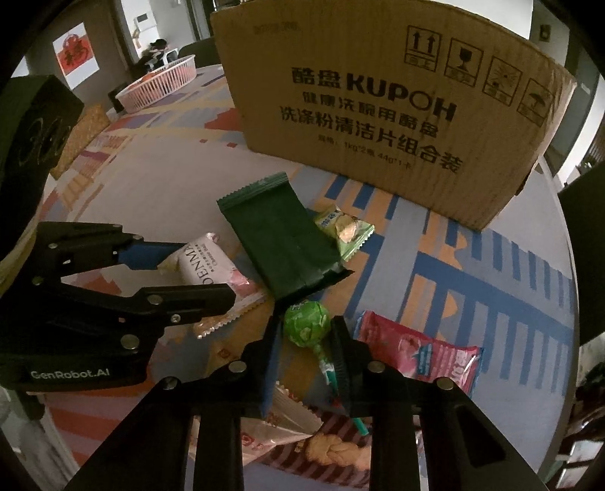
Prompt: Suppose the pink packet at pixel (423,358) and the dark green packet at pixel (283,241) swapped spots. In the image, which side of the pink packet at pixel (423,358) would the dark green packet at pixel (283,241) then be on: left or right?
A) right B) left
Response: A

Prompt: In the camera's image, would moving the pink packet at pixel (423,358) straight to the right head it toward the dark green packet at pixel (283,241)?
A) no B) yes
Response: A

